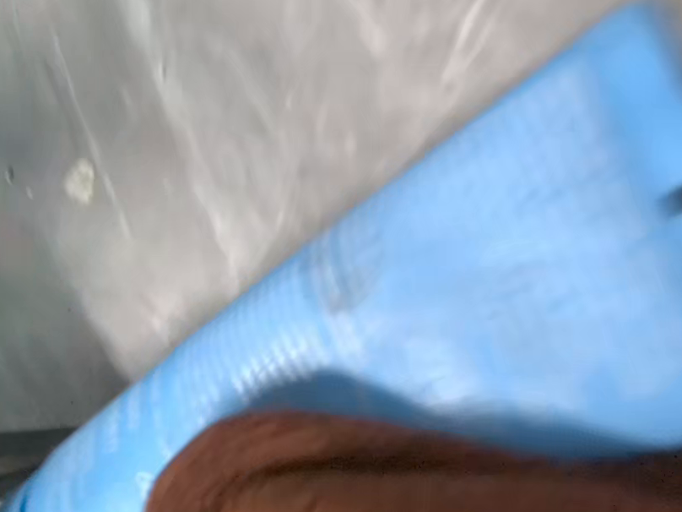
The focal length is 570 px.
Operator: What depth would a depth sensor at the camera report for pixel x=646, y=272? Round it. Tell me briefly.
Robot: From where the picture was taken, pixel x=646, y=272 is about 0.07 meters away.
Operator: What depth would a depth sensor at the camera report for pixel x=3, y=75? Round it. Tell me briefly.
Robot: From where the picture was taken, pixel x=3, y=75 is about 0.16 meters away.
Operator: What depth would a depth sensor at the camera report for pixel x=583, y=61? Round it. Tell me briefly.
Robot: From where the picture was taken, pixel x=583, y=61 is about 0.07 meters away.
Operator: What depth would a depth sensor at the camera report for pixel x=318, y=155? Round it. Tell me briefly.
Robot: From where the picture was taken, pixel x=318, y=155 is about 0.10 meters away.
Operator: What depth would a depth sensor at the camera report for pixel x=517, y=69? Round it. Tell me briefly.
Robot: From where the picture was taken, pixel x=517, y=69 is about 0.08 meters away.
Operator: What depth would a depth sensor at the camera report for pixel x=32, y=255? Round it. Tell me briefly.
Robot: From where the picture was taken, pixel x=32, y=255 is about 0.16 meters away.
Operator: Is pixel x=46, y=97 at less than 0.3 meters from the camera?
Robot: yes
